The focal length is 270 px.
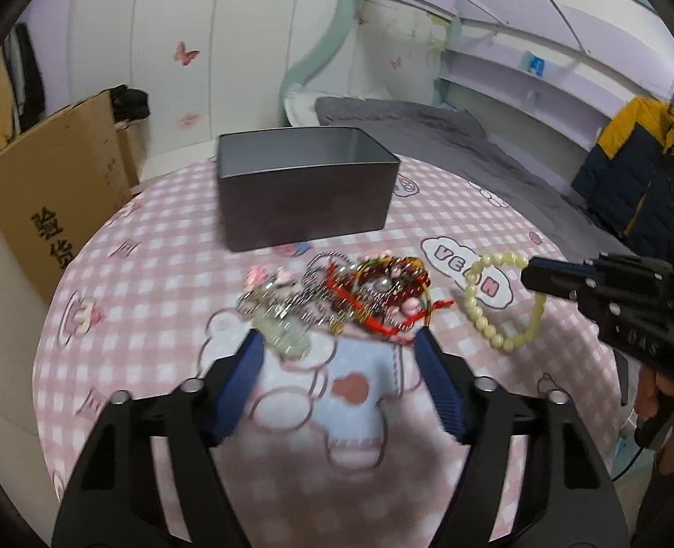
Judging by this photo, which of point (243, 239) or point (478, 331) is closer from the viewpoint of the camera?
point (478, 331)

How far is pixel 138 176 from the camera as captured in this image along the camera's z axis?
831 mm

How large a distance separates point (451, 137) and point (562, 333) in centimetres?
125.9

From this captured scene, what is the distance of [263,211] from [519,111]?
5.689ft

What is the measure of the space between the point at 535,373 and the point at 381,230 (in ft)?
0.594

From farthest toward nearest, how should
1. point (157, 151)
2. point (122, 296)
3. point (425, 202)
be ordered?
point (157, 151), point (425, 202), point (122, 296)

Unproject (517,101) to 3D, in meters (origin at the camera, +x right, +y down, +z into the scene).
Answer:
(1.056, -0.990, 1.067)

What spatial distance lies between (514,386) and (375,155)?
8.77 inches

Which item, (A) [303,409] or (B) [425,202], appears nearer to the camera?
(A) [303,409]

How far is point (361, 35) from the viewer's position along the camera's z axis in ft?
3.470

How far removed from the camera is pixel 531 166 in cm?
119.6

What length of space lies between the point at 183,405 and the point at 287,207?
154mm

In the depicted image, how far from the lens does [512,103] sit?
1.106 m

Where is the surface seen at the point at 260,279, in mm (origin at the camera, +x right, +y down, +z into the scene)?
(-53, 4, 182)

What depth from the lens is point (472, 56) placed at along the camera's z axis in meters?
1.171

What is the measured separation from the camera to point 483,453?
4.6 centimetres

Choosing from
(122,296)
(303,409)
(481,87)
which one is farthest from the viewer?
(481,87)

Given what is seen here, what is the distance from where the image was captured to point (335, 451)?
0.377 feet

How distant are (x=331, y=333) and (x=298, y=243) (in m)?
0.085

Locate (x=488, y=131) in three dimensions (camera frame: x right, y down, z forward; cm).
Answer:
(99.6, -92.2, 139.1)

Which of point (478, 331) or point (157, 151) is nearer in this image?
point (478, 331)

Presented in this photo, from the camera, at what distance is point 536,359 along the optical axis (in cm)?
15.8

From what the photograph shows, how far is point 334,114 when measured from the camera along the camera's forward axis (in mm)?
1063
